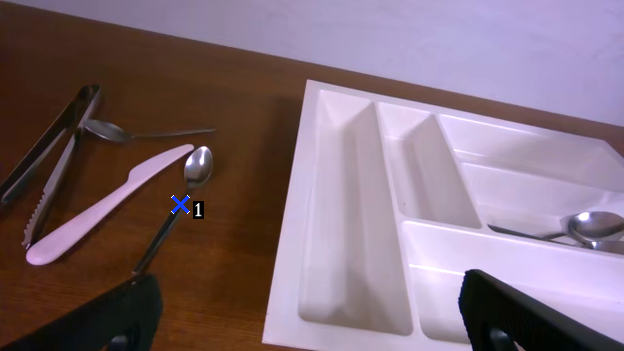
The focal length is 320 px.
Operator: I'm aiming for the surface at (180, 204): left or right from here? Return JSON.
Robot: {"result": "left"}
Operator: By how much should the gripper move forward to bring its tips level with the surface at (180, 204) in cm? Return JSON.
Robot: {"result_cm": 17.7}
